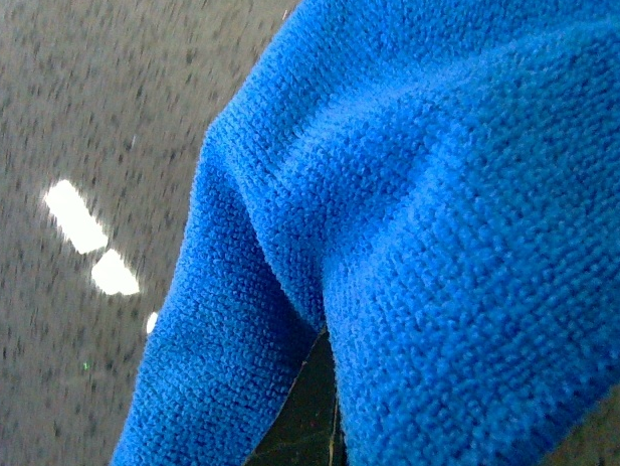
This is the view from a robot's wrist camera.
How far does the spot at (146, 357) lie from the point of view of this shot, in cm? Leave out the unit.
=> 10
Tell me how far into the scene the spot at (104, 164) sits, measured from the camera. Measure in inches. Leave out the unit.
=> 6
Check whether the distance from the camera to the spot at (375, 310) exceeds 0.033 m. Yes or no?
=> yes
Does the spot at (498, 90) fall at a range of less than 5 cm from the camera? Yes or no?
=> no
